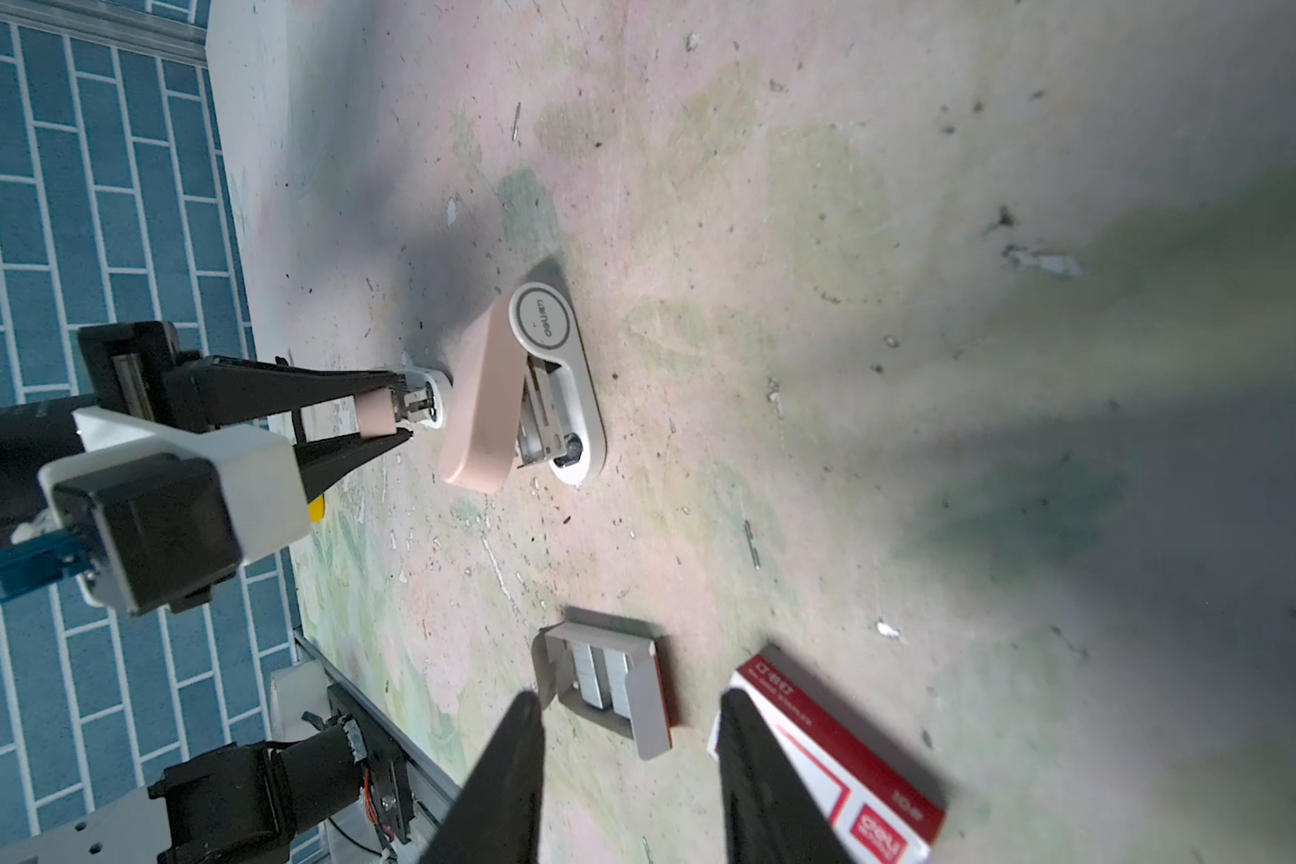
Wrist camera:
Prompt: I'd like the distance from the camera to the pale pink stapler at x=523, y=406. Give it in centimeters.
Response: 18.1 cm from the camera.

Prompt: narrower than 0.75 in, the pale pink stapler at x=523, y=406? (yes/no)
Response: No.

